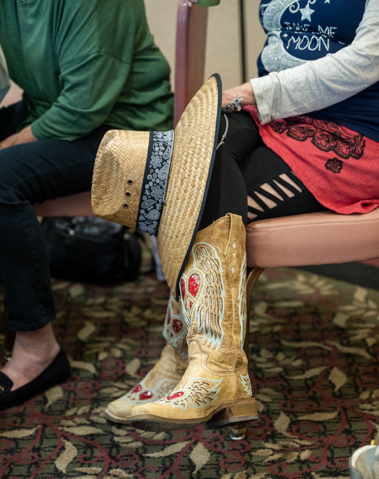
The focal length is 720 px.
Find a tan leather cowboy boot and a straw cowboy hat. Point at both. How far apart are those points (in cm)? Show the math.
Tan leather cowboy boot: pixel (211, 336), depth ≈ 122.4 cm
Straw cowboy hat: pixel (161, 179), depth ≈ 128.8 cm
Gap in the image plane ≈ 28.7 cm
Depth gap = 128.8 - 122.4 = 6.4 cm
Distance = √(gap in the image plane² + depth gap²) = √(28.7² + 6.4²) = 29.4 cm
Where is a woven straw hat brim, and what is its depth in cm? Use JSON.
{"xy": [189, 179], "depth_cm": 125.1}
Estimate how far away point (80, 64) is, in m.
1.487
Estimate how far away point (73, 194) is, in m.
1.596
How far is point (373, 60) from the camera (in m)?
1.337
